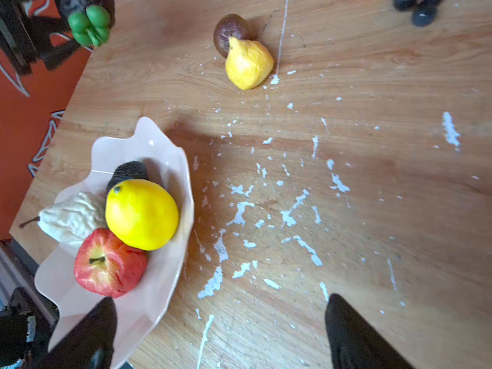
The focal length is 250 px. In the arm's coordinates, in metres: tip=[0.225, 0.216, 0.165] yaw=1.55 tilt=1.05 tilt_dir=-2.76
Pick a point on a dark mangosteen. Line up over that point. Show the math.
Dark mangosteen: at (87, 19)
Going straight down, the gripper lands at: (324, 299)
Offset right in the image: about -0.153 m
Offset up in the image: about 0.251 m
Image right, in the arm's axes = (cos(yaw), sin(yaw)) = (cos(1.55), sin(1.55)) = (0.021, 1.000)
Image up, in the arm's axes = (-sin(yaw), cos(yaw)) = (-1.000, 0.021)
Move = offset right * image right + offset up * image up = -0.153 * (0.021, 1.000) + 0.251 * (-1.000, 0.021) = (-0.254, -0.148) m
Goal = tip + move = (0.225, 0.216) + (-0.254, -0.148) = (-0.029, 0.068) m
Length of the move = sqrt((-0.254)^2 + (-0.148)^2) = 0.294 m
Lined up before the move (within 0.02 m)? 0.294 >= 0.02, so no
